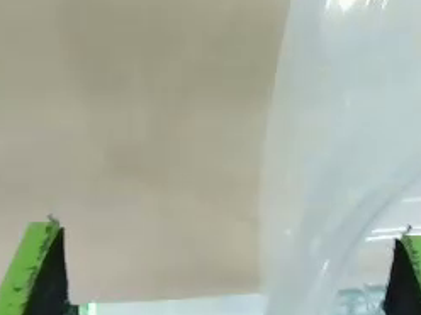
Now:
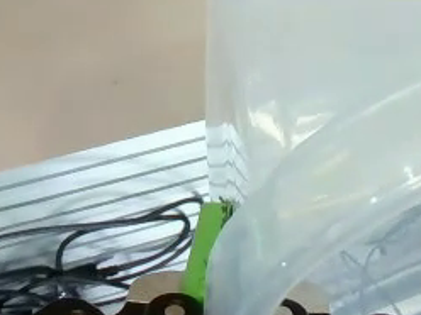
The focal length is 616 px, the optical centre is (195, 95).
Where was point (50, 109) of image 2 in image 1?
out of view
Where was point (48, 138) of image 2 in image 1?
out of view
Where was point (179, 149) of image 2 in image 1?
out of view
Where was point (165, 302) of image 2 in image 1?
on the gripper
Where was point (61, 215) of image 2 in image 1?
hidden
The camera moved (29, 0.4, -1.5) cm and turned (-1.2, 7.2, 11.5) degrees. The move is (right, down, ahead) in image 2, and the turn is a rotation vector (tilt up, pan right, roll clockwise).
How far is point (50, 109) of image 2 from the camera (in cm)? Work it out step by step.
In image 1: out of view, so can't triangulate
Depth by eye ≈ 32.9 cm
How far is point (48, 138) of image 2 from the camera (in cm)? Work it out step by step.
In image 1: out of view, so can't triangulate
Depth by eye ≈ 34.2 cm
